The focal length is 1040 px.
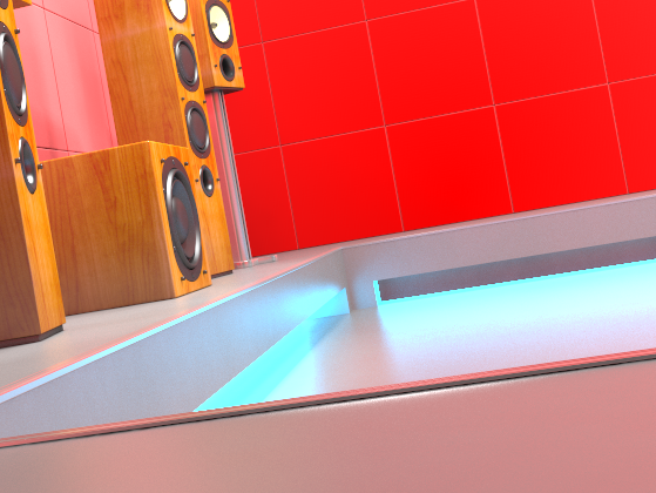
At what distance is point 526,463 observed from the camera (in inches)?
17.8

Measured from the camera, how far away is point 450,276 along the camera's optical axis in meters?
4.26

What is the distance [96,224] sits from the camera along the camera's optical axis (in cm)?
233

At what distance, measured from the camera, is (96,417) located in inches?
49.0

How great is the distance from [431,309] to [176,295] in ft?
4.95

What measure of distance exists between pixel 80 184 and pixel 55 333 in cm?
62

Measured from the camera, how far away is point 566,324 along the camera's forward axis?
107 inches

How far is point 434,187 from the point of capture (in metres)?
4.85

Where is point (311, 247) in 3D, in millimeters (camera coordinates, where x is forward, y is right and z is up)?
(4933, -79, -2)

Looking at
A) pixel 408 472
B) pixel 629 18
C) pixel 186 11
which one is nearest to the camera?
pixel 408 472

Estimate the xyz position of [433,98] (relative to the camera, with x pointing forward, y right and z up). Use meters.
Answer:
(4.83, 0.48, 0.68)

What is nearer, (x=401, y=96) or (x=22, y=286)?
(x=22, y=286)

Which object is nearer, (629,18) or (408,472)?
(408,472)

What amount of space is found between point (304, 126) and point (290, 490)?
449 centimetres

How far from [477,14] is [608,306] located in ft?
7.29

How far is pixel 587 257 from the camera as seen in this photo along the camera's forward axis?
4200 mm

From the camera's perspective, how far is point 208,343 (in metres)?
1.83

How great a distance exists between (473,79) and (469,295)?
50.9 inches

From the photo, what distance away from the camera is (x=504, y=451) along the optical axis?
478mm

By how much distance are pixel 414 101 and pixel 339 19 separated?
0.52 m

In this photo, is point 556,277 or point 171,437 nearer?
point 171,437

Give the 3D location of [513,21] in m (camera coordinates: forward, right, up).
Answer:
(4.77, 0.84, 1.02)

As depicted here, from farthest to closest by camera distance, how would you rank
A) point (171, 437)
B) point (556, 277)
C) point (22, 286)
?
1. point (556, 277)
2. point (22, 286)
3. point (171, 437)
